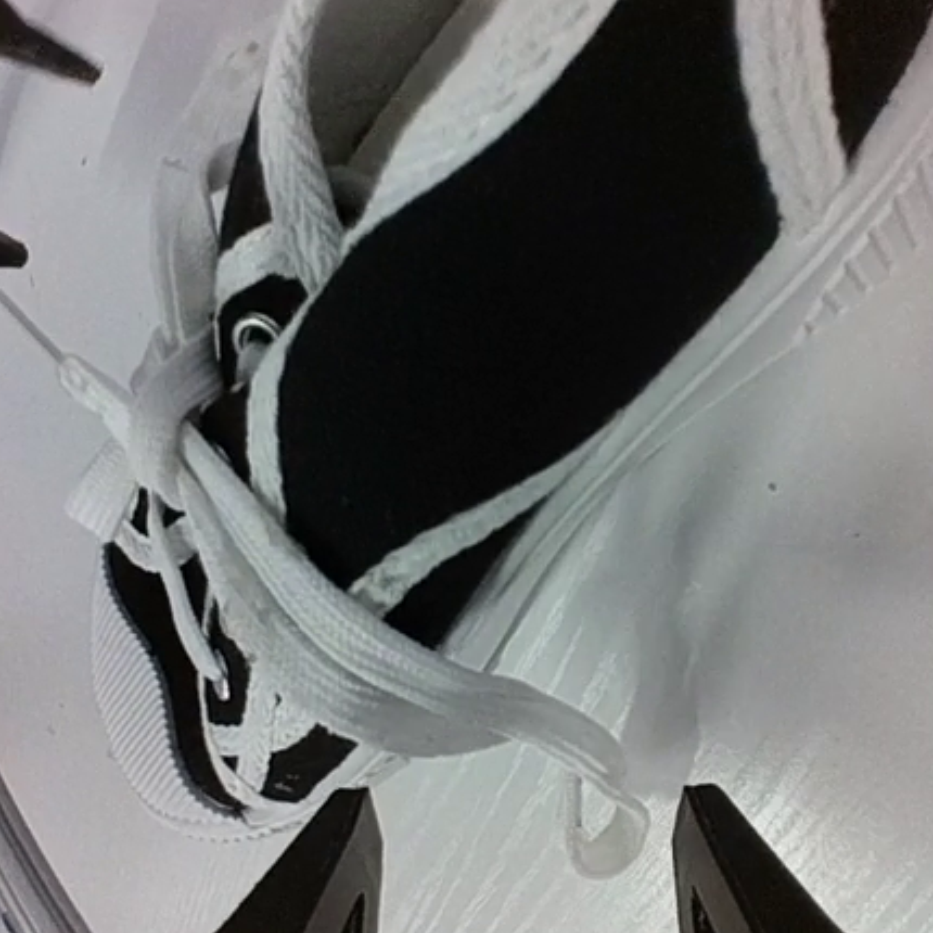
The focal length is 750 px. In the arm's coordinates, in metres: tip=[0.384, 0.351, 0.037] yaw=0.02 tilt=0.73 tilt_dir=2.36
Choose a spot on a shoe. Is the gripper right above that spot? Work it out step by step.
Shoe: at (569, 172)
Spot straight below the gripper: (620, 754)
Gap right in the picture ~ 0.025 m, ignoring height (the point only appears left of the landing spot because of the viewpoint)
Gap up in the picture ~ 0.073 m
Picture right, in the arm's axes = (cos(yaw), sin(yaw)) = (cos(0.02), sin(0.02)) = (1.000, 0.020)
Picture up, in the arm's axes = (-sin(yaw), cos(yaw)) = (-0.020, 1.000)
Move = gap right * picture right + gap up * picture up = 0.025 * (1.000, 0.020) + 0.073 * (-0.020, 1.000) = (0.024, 0.073) m
Target = tip + move = (0.384, 0.351) + (0.024, 0.073) = (0.408, 0.424) m
Distance to move = sqrt(0.024**2 + 0.073**2) = 0.077 m
Lined up (within 0.02 m)? 0.077 >= 0.02, so no
